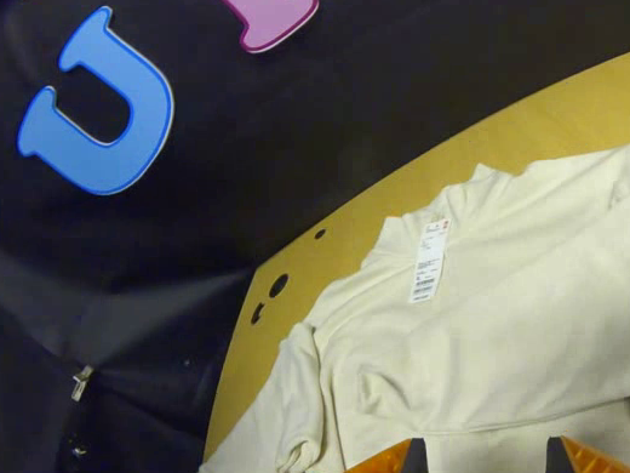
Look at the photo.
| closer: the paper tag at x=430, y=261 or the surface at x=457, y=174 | The paper tag at x=430, y=261 |
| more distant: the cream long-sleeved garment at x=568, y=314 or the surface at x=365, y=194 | The surface at x=365, y=194 |
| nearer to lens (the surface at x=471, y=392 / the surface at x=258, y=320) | The surface at x=471, y=392 |
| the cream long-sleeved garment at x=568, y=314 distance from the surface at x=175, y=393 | 0.927 m |
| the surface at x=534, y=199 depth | 0.354 m |
